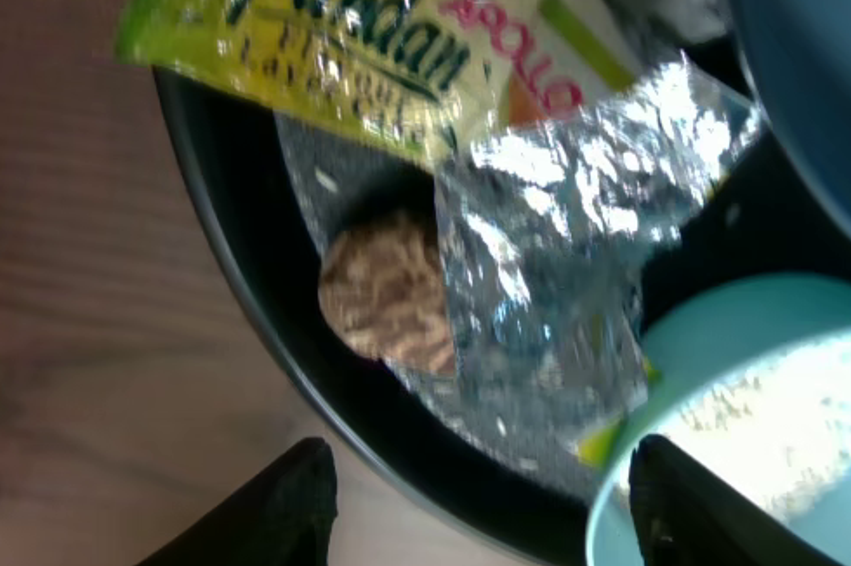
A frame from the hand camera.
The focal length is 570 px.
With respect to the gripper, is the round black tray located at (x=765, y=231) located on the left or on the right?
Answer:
right
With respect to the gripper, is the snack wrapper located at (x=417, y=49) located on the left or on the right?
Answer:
left
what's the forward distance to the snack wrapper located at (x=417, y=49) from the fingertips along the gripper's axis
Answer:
0.041 metres
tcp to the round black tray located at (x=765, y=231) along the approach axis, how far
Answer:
0.072 metres
